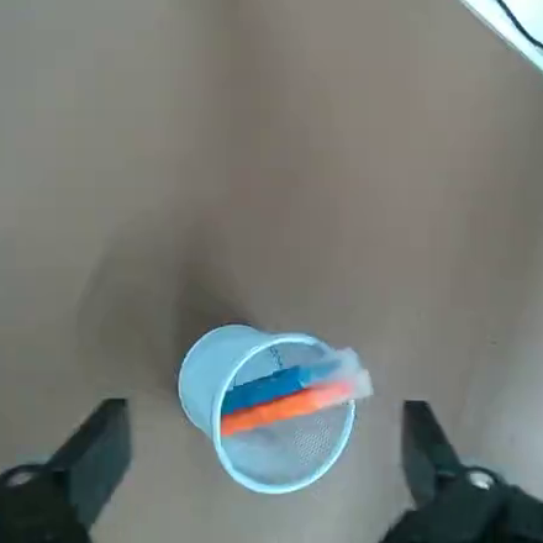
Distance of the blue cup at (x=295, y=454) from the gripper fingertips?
Approximately 6.9 in

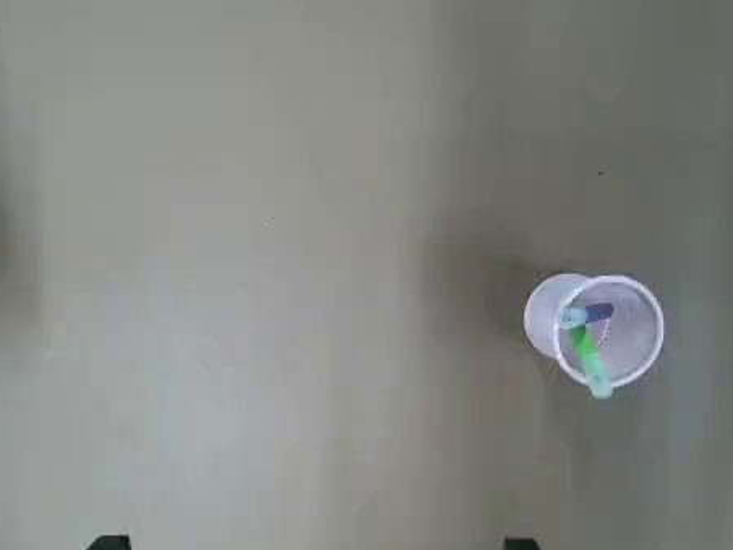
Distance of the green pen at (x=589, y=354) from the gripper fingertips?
Approximately 16.2 in

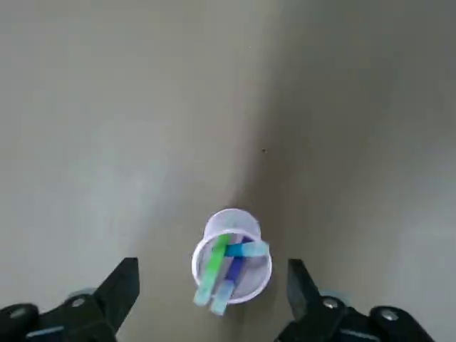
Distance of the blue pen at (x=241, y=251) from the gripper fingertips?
Approximately 6.6 in

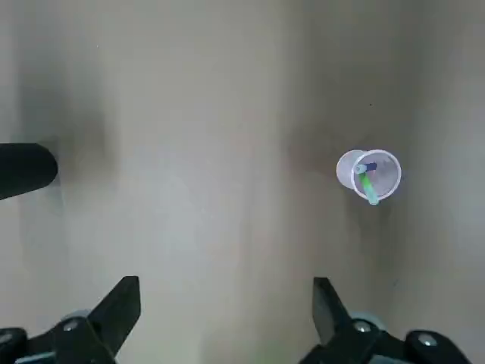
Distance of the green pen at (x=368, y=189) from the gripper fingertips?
Approximately 17.4 in

